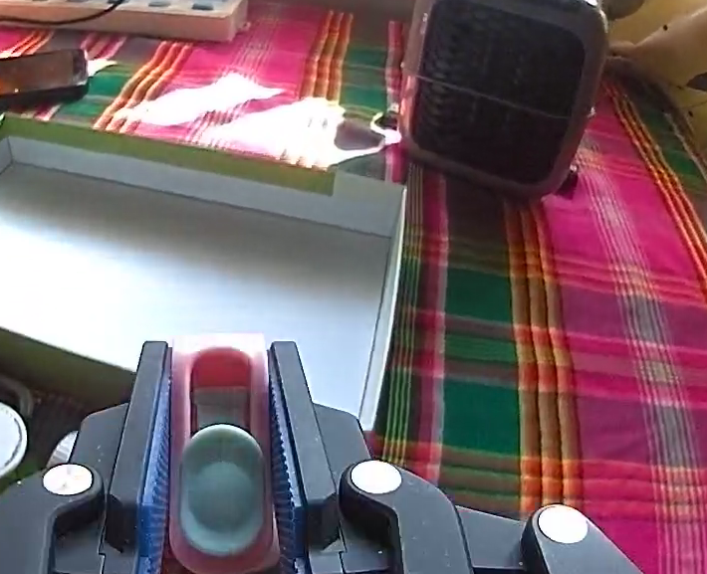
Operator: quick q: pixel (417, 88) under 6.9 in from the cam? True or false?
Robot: False.
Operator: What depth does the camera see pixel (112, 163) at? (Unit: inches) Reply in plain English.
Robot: From the viewpoint of this photo, pixel (112, 163) is 12.6 in away.
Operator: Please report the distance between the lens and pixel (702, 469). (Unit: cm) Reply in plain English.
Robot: From the lens, pixel (702, 469) is about 25.4 cm away.
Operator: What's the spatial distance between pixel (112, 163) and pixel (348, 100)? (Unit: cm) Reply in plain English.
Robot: A string stretched from pixel (112, 163) to pixel (348, 100) would measure 19.1 cm.
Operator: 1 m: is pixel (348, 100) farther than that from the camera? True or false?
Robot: False.
